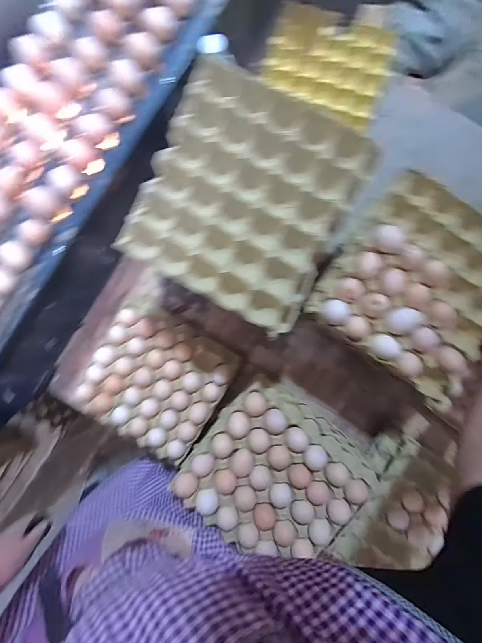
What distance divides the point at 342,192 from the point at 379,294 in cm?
17.2

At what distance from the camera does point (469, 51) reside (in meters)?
1.28

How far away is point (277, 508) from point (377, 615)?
359 millimetres

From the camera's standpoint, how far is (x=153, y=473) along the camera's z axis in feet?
2.40

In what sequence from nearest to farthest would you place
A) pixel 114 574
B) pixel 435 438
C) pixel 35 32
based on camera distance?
pixel 114 574 < pixel 35 32 < pixel 435 438

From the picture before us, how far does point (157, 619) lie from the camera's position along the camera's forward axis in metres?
0.20

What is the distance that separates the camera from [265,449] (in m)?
0.55

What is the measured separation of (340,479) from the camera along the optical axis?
536 millimetres

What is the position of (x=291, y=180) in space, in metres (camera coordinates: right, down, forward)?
(0.074, -0.205, 0.420)

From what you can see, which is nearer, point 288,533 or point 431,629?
point 431,629

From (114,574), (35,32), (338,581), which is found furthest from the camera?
(35,32)

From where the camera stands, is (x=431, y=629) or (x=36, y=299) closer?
(x=431, y=629)

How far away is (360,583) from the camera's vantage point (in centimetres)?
24.1

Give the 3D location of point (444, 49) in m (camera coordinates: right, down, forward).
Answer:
(0.852, -1.142, 1.213)

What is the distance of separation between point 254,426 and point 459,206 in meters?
0.51

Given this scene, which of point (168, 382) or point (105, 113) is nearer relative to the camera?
point (105, 113)

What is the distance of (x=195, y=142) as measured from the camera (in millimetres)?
425

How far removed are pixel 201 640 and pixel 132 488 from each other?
610 mm

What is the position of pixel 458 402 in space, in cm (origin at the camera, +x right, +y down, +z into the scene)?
(50.8, 19.0, 67.6)

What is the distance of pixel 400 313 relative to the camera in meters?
0.49

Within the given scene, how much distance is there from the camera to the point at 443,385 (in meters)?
0.51

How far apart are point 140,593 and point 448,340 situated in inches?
21.70

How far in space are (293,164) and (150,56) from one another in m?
0.35
